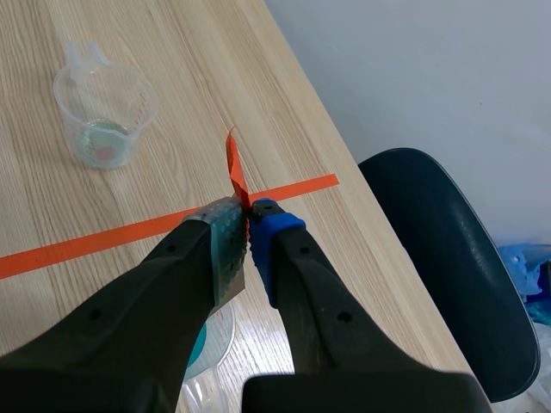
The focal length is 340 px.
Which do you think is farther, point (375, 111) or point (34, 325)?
point (375, 111)

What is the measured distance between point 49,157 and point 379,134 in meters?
1.02

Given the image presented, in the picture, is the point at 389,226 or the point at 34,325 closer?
the point at 34,325

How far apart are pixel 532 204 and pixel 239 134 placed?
4.580ft

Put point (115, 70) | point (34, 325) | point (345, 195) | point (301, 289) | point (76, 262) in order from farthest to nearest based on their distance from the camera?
point (345, 195) > point (115, 70) > point (76, 262) > point (34, 325) > point (301, 289)

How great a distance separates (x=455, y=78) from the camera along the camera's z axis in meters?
0.95

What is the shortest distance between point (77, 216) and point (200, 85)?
0.859ft

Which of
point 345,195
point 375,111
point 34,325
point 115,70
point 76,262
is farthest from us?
point 375,111

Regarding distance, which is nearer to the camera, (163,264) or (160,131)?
(163,264)

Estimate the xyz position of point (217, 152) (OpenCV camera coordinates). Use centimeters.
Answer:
(-8.7, -7.1, 46.6)

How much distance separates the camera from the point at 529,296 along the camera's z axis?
5.435 feet

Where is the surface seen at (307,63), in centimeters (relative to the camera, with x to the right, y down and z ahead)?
(7.9, -41.3, 98.1)

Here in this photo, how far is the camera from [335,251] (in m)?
0.49

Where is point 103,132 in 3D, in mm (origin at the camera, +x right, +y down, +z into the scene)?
(-163, -67, 309)

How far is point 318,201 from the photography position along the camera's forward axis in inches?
20.27

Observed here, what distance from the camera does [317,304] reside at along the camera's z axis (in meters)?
0.07

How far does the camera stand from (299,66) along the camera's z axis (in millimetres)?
636

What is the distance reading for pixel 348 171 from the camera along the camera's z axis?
0.57 m

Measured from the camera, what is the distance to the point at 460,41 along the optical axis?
0.86 meters

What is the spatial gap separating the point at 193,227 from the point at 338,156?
0.50 m

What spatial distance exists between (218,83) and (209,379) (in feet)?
1.35

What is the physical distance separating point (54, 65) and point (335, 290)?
483 mm

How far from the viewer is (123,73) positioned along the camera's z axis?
361mm
